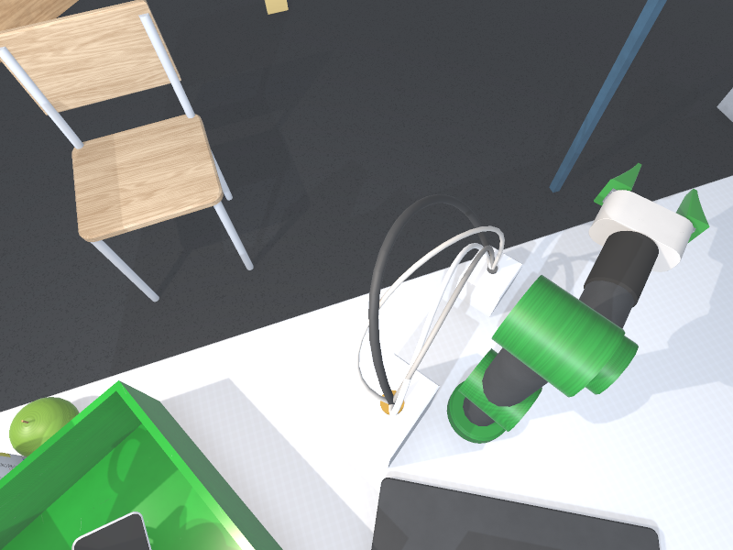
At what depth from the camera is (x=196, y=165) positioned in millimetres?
1446

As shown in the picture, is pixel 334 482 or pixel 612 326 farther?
pixel 334 482

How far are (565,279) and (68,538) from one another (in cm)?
81.9

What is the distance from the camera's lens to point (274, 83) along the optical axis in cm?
231.0

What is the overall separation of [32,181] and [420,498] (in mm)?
2274

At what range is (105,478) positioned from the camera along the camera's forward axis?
24.11 inches

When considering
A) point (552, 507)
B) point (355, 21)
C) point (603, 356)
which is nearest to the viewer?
point (603, 356)

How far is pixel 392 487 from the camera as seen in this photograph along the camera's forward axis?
59.2 centimetres

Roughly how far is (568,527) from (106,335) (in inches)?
65.20

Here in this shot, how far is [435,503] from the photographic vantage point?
58.1 cm

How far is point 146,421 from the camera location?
0.53m

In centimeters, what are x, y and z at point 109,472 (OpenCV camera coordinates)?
(-35.8, 27.5, 61.6)

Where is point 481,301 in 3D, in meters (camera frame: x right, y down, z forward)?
(0.180, 0.041, 0.693)

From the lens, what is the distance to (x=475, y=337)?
2.300 feet

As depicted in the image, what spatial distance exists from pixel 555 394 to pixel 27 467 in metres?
0.69

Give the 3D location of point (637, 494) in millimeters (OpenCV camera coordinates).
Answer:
(362, 294, 592)

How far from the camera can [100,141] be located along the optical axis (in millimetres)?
1506

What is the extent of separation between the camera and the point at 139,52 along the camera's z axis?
132.0 centimetres

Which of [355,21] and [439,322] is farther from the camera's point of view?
[355,21]

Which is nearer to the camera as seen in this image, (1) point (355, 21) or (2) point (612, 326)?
(2) point (612, 326)

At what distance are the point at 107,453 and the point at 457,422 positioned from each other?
0.49 metres

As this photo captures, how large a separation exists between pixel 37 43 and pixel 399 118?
1.44m

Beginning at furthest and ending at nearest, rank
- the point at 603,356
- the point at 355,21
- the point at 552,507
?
the point at 355,21, the point at 552,507, the point at 603,356
